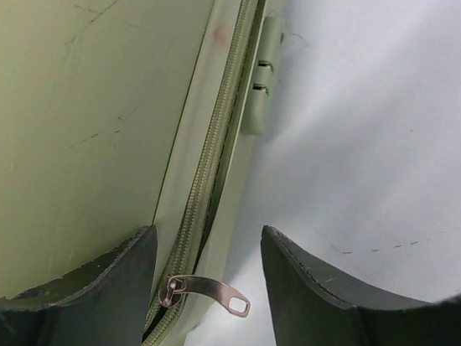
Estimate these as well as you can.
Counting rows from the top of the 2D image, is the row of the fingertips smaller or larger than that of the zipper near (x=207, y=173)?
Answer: The row number is larger for the fingertips.
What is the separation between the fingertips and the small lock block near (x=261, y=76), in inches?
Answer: About 3.9 inches straight-line.
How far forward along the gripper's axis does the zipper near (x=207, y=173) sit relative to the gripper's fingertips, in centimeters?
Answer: I'd say 3.4 centimeters.
